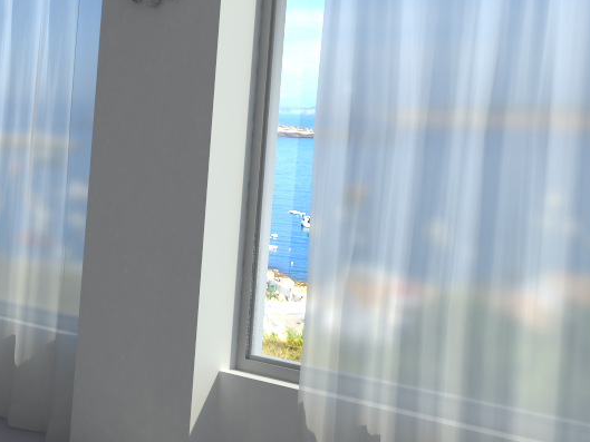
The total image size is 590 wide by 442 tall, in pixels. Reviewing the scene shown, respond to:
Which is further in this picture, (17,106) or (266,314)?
(17,106)

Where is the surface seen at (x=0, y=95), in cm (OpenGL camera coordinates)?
(-154, 66, -506)

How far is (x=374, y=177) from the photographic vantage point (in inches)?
141

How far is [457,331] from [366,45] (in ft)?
3.50

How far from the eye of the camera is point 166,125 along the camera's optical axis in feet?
13.5

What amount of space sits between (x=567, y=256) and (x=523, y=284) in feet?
0.68

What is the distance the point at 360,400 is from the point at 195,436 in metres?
0.79

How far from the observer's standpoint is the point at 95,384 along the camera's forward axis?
436cm

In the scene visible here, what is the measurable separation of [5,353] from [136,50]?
1.77 m

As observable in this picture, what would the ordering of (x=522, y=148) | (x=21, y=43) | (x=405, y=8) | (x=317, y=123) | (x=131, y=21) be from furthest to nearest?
(x=21, y=43)
(x=131, y=21)
(x=317, y=123)
(x=405, y=8)
(x=522, y=148)

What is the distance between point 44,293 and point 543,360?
101 inches

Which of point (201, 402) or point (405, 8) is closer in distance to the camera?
point (405, 8)

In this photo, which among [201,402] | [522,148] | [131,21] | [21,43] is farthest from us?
[21,43]

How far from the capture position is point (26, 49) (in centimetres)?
493

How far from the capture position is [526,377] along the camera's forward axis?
3200 mm

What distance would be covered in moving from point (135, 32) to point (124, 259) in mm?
999

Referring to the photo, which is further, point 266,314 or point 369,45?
point 266,314

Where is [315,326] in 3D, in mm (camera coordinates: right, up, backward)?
(71, -391, -3698)

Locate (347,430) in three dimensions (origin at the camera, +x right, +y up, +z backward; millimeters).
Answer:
(183, -749, -3600)

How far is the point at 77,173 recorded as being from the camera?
15.0 ft

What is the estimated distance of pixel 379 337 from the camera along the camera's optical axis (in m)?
3.55

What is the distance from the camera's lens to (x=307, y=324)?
12.4ft

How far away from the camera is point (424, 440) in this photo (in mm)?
3426
